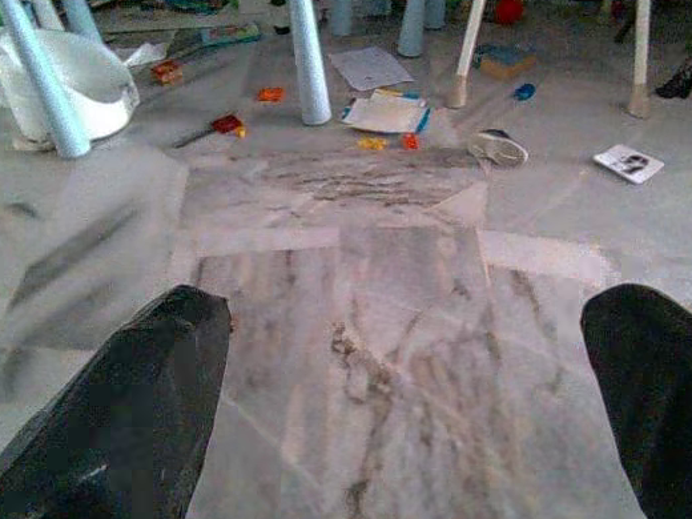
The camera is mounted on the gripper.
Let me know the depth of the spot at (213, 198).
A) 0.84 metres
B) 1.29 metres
B) 1.29 metres
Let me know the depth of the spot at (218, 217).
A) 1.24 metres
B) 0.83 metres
A) 1.24 metres
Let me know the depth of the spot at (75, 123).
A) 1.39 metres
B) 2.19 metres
A) 1.39 metres
